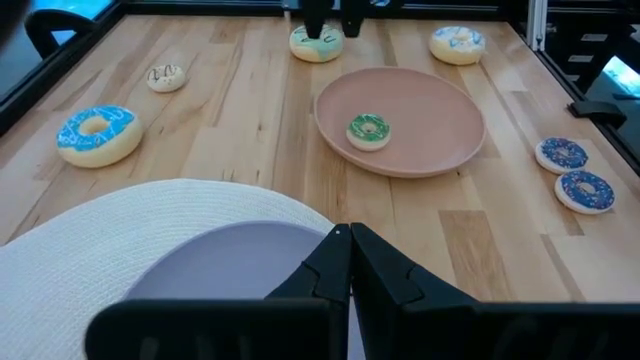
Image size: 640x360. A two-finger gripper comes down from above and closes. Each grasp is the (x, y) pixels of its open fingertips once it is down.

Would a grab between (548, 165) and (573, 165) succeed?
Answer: No

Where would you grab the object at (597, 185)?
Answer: [[532, 164], [589, 167]]

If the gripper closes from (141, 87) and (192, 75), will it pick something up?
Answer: Yes

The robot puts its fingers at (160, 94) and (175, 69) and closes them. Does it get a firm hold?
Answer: Yes

